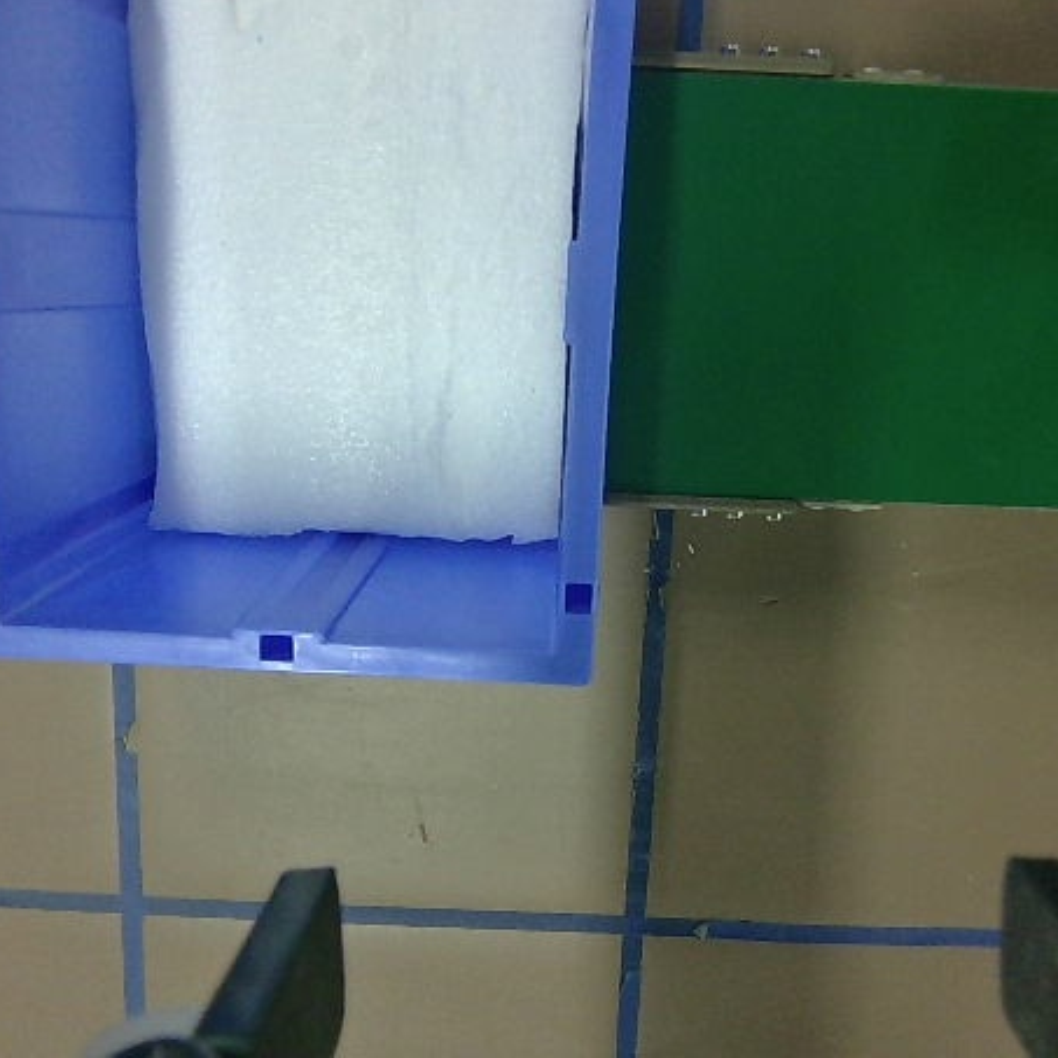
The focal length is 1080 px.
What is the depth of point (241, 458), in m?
0.438
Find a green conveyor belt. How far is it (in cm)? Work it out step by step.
Location: (886, 286)
Edge pixels: (963, 503), (978, 90)
Size in the image = √((978 - 963)² + (503 - 90)²) = 413 px
Actual size ≈ 14.6 cm
Distance = focal length · actual size / size in the image = 1080 · 14.6 / 413 = 38.2 cm
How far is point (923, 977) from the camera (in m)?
0.528
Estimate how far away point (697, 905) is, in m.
0.519
